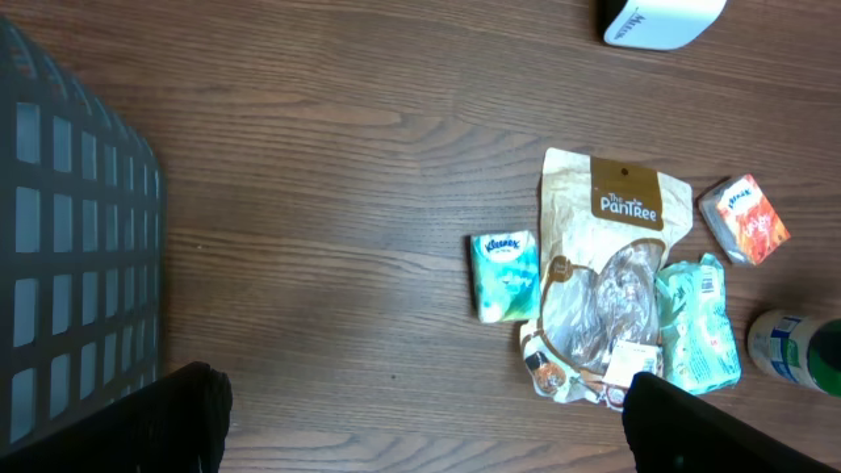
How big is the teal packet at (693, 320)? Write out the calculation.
True span ≈ 11.8 cm
Edges: (683, 262), (705, 391)
Span in pixels = √((705 - 683)² + (391 - 262)²) = 131 px
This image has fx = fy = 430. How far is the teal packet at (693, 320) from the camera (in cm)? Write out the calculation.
Distance from the camera = focal length · true span / span in pixels = 430 · 11.8 / 131 = 38.7 cm
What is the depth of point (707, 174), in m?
0.43
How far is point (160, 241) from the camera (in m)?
0.33
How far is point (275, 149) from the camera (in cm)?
36.5
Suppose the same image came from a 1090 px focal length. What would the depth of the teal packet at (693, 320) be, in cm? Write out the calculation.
Distance from the camera = focal length · true span / span in pixels = 1090 · 11.8 / 131 = 98.2 cm
